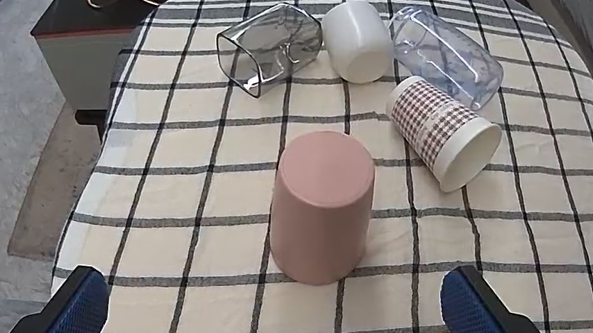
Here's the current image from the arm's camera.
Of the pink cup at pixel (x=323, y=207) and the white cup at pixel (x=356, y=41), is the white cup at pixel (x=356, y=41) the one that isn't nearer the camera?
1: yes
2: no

1

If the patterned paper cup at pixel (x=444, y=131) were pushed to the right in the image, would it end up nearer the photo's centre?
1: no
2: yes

1

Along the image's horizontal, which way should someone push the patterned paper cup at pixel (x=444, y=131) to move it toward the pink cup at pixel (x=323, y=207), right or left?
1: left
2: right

1

